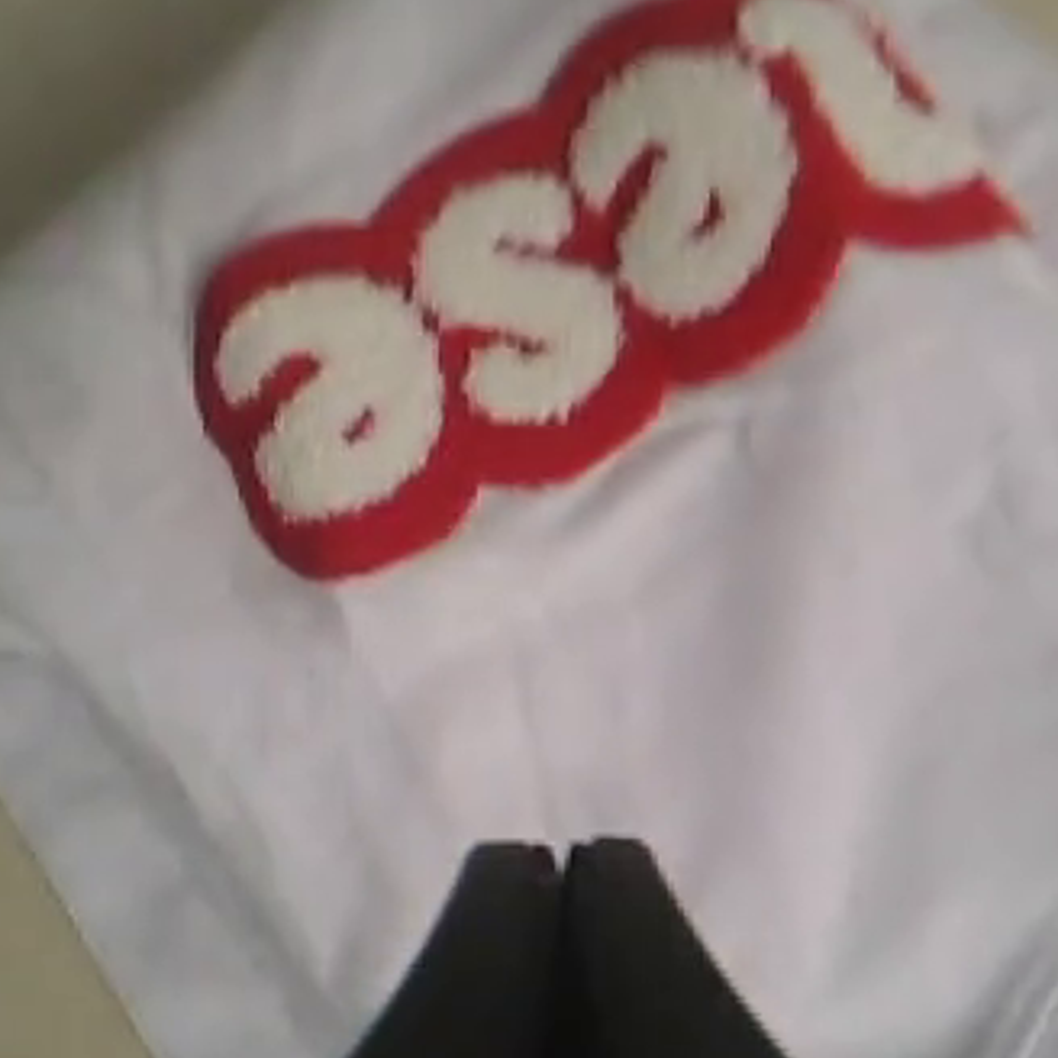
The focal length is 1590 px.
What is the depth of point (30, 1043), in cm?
32.8
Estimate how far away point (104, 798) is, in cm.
33.4
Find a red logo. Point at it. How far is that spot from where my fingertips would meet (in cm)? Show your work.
Where the fingertips would meet: pixel (570, 962), depth ≈ 12.0 cm
Red logo: pixel (614, 243), depth ≈ 29.6 cm
Forward = object depth - fingertip depth = 29.6 - 12.0 = 17.6 cm
Right of the fingertips ≈ 1.0 cm
Down from the fingertips ≈ -8.5 cm
Total distance = √(forward² + right² + down²) = √(17.6² + 1.0² + (-8.5)²) = 19.6 cm
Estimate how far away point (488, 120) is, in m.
0.314
